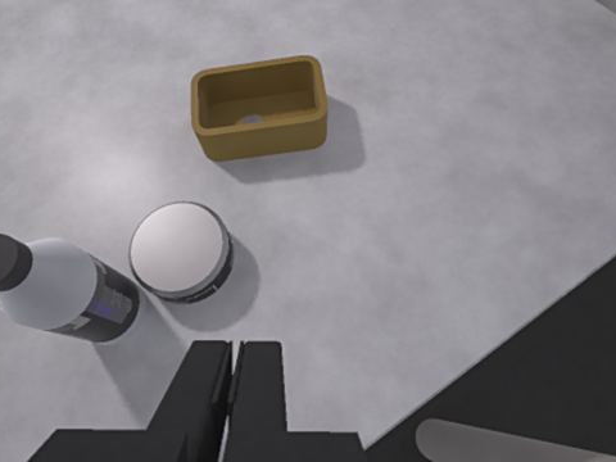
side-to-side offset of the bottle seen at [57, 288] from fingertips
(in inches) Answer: Looks like 4.7 in left.
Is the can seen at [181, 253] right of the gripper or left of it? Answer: That's left.
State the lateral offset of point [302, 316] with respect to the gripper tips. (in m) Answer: Something like 0.036 m right.
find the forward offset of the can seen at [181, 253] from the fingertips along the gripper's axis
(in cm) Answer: About 20.5 cm along the axis.
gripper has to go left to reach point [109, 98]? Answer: yes
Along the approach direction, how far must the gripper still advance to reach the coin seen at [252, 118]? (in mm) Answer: 297 mm more.
